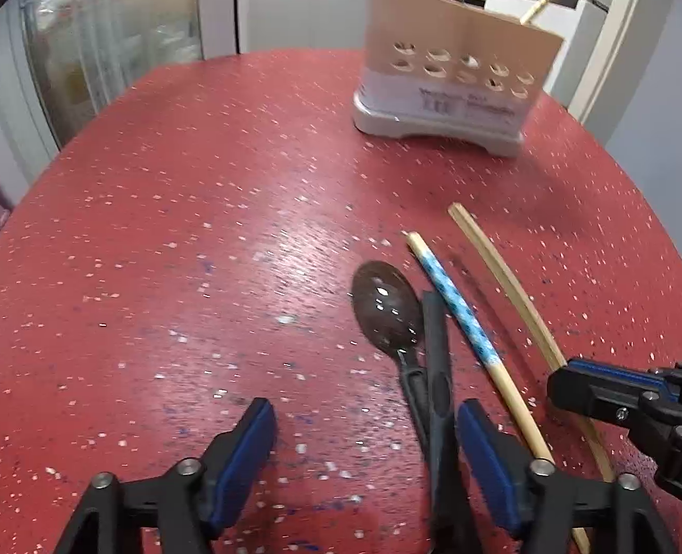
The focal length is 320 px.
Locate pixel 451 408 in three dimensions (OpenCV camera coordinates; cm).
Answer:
(4.5, 5.3, 11.6)

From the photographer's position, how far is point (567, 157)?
27.7cm

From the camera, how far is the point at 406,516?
0.312 ft

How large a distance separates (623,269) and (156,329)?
317 millimetres

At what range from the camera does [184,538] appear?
4.4cm

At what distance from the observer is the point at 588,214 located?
21.5cm

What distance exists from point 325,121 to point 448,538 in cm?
30.0

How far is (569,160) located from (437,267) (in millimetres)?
267

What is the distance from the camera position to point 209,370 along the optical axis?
0.423ft

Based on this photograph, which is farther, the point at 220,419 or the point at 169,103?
the point at 169,103

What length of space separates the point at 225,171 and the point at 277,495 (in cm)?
20.6

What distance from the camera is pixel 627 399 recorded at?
0.248ft

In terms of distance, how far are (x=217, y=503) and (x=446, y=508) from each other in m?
0.083

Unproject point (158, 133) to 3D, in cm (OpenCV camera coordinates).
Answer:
(-18.6, -15.1, 26.5)

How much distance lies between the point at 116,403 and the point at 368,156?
0.225m

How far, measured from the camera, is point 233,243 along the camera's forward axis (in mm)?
172

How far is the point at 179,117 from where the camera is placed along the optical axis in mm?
284

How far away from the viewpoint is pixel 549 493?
0.166 feet

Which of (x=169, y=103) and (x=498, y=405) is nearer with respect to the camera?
(x=498, y=405)

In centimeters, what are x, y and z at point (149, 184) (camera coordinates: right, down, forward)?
(-14.8, -7.6, 21.0)

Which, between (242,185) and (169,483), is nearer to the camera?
(169,483)

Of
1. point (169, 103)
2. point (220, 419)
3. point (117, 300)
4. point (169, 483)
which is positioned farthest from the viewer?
point (169, 103)

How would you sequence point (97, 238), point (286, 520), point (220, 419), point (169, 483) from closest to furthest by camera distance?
point (169, 483), point (286, 520), point (220, 419), point (97, 238)
